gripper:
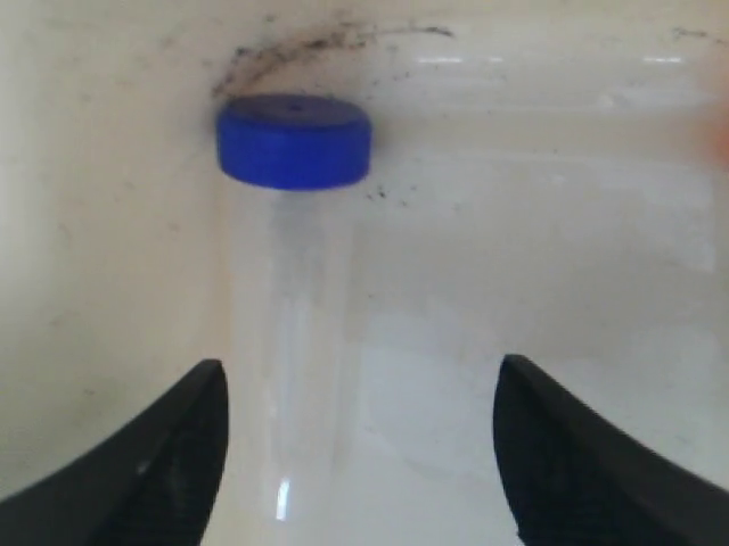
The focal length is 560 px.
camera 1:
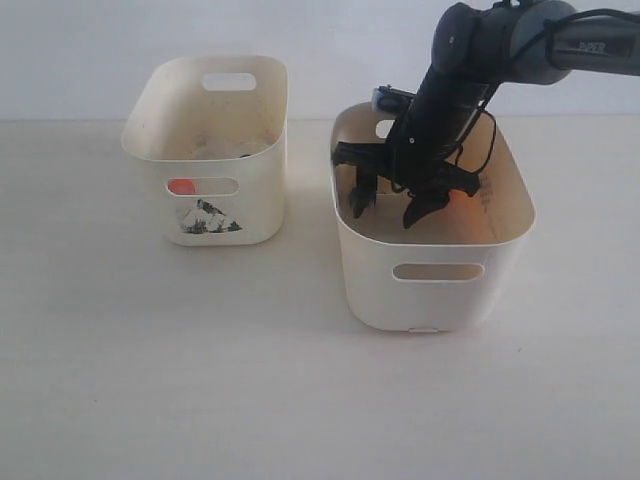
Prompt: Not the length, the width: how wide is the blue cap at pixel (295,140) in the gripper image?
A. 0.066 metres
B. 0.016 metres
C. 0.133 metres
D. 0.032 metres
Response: D.

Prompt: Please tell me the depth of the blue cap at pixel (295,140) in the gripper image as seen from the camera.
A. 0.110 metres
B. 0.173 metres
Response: A.

